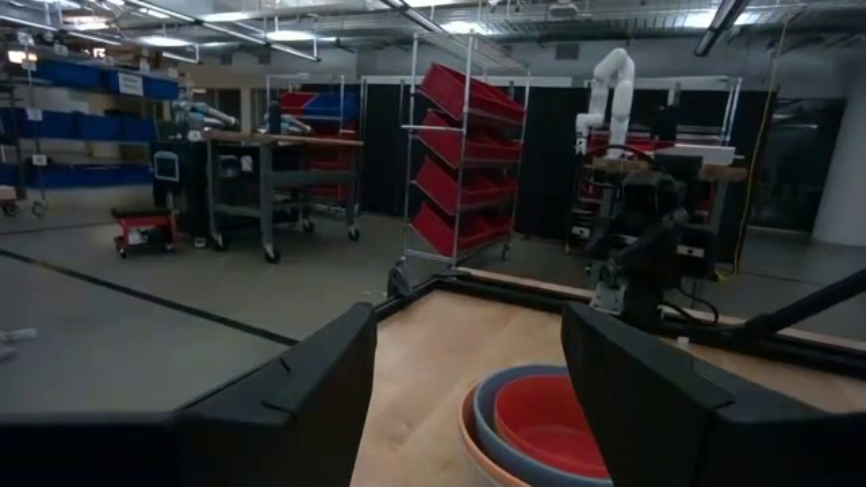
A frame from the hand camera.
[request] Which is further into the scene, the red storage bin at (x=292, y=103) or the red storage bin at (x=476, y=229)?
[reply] The red storage bin at (x=292, y=103) lies farther out.
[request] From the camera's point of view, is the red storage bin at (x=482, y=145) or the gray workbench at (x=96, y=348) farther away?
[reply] The red storage bin is the farther one.
